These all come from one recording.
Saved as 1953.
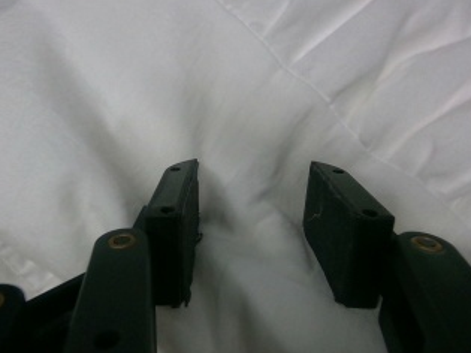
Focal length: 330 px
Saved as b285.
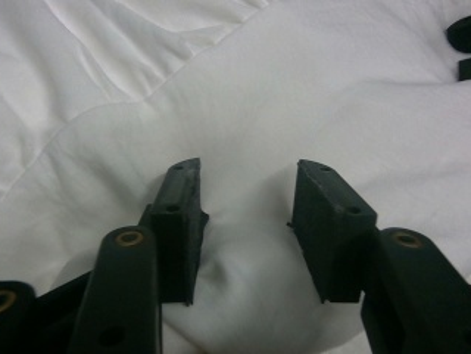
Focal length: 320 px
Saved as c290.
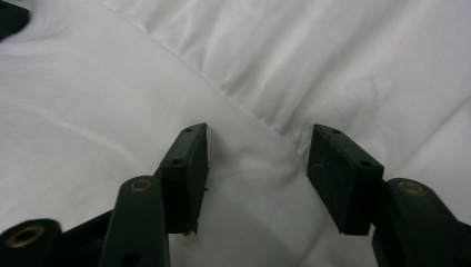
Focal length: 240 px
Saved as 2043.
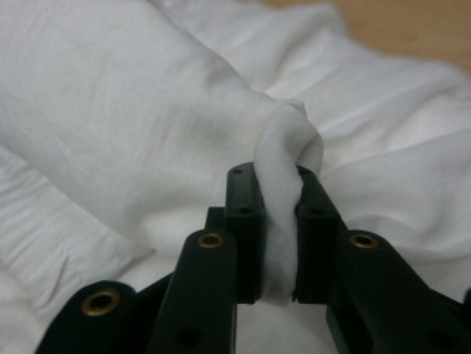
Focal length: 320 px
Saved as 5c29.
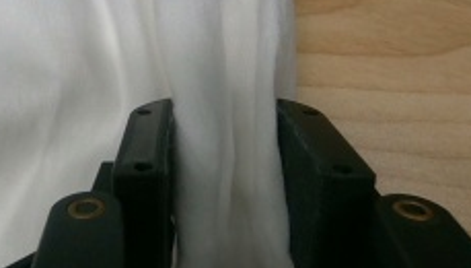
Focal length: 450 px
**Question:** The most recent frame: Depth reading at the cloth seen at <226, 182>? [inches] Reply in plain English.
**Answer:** 3.8 in from the camera.

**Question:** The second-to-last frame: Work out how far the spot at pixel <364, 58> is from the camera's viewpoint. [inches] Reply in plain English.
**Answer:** 8.6 in, roughly.

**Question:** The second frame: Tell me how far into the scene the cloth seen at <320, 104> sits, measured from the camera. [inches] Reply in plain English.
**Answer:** It's about 7.3 in away.

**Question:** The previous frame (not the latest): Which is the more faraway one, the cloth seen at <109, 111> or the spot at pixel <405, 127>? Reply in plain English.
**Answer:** The farther one is the spot at pixel <405, 127>.

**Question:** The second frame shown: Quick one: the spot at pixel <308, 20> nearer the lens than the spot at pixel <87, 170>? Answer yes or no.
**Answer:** no

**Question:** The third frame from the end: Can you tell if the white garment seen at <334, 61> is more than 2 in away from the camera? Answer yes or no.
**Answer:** yes

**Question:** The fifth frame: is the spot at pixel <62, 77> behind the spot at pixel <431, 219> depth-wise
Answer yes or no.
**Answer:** yes

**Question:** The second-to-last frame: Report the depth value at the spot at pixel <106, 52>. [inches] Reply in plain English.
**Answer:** 5.7 in from the camera.

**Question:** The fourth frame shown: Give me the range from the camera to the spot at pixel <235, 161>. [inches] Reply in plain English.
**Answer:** Estimated at 4.9 in.

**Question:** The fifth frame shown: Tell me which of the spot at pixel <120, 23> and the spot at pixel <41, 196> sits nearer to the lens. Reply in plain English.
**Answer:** The nearer one is the spot at pixel <41, 196>.

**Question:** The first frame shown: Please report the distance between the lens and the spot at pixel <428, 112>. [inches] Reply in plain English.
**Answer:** I'd estimate 6.3 in.

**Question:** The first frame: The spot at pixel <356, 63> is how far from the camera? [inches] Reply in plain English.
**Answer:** The depth is 6.6 in.

